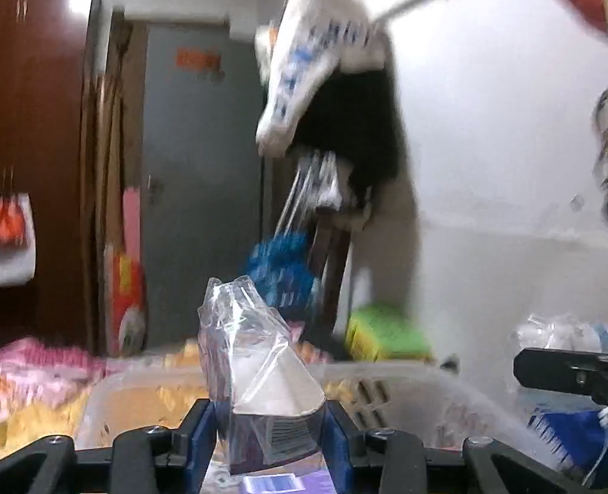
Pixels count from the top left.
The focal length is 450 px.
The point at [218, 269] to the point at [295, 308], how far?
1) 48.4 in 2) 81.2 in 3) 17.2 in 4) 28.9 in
1
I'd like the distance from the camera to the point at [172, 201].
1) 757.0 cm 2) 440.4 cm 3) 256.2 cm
3
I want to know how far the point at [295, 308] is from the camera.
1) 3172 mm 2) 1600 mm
2
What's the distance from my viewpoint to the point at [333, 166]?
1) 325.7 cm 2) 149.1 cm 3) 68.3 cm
2
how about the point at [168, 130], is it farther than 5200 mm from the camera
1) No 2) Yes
1
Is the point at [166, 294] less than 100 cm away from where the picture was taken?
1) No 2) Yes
1
